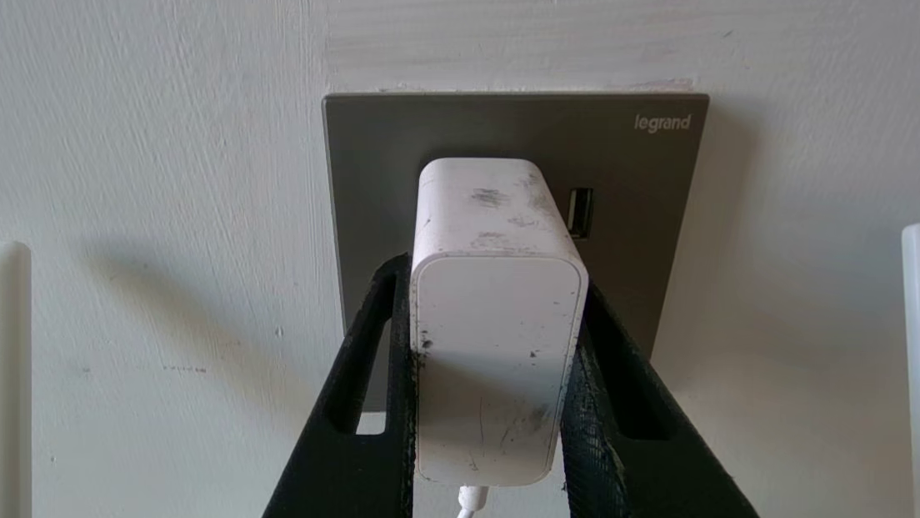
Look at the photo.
The small white rounded cube adapter: how long? A rough figure will do. 0.07 m
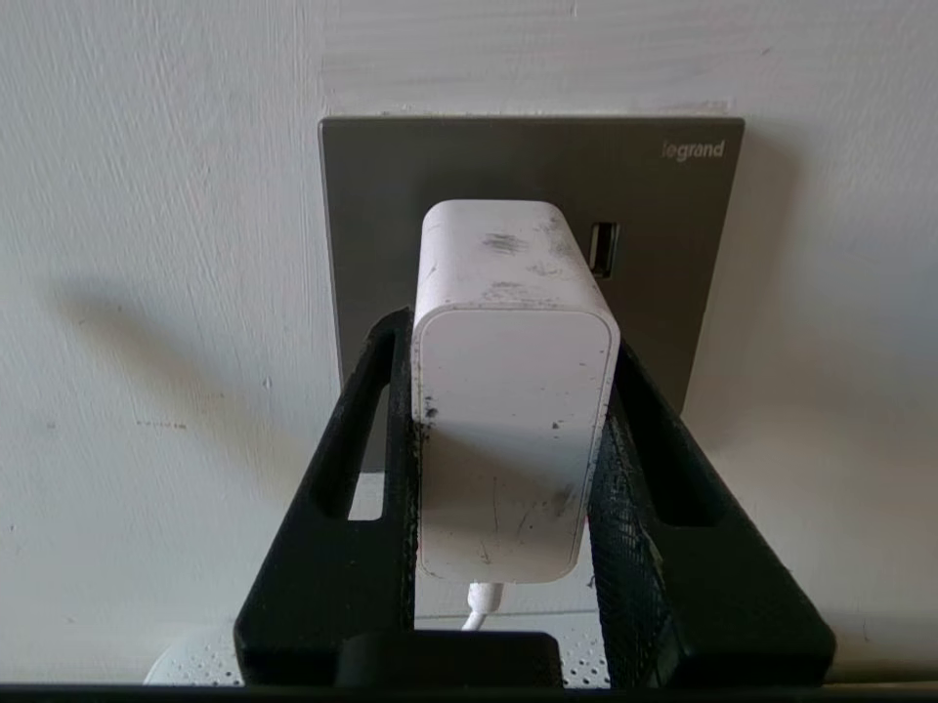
The adapter: how long? A rough figure will do. 0.07 m
